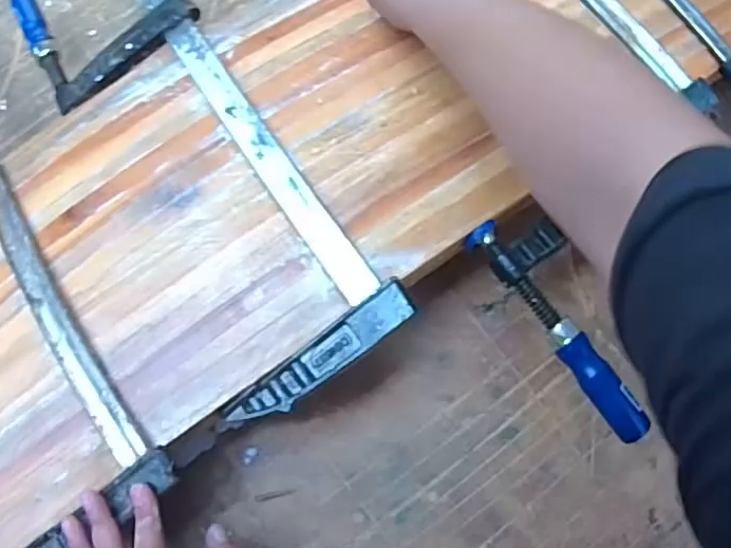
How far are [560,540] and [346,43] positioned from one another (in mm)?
448

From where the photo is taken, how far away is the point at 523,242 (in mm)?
481

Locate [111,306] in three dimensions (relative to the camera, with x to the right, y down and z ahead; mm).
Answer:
(-185, 21, 449)

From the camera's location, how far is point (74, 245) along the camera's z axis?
46.1 cm

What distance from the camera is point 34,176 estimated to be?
18.83 inches

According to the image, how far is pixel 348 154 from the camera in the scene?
487 mm

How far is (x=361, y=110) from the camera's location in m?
0.497

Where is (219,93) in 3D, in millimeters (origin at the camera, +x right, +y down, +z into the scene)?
(-114, -142, 489)

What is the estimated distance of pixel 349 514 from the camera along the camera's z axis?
495mm

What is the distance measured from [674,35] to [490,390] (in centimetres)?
37.0

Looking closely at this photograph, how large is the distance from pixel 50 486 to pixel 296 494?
19.6 centimetres

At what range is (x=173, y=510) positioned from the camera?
0.490 meters

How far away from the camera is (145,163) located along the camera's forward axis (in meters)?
0.480

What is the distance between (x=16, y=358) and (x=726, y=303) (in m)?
0.452

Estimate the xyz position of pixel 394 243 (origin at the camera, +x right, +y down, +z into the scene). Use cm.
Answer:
(2.0, -2.2, 46.4)

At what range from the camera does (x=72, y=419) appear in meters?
0.421
